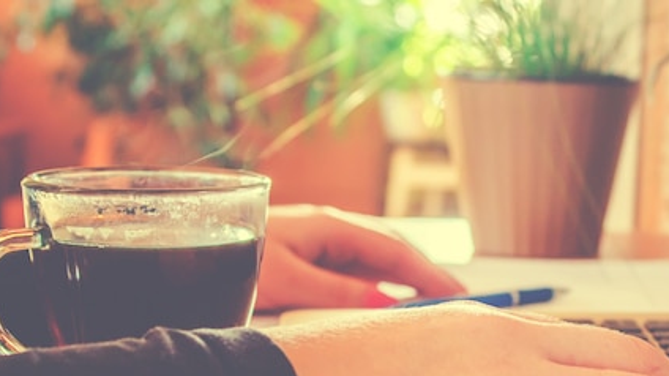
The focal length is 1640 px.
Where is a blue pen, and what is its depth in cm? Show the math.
Pixel: (491, 297)
Edges: (393, 305), (556, 293)
Span in the image = √((556 − 393)² + (305 − 293)²) = 163 px
Actual span ≈ 9.1 cm
Depth = focal length × actual span / span in the image = 1640 × 9.1 / 163 = 91.6 cm
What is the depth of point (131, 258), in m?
0.686
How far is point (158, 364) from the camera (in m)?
0.580
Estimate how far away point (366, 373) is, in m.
0.604
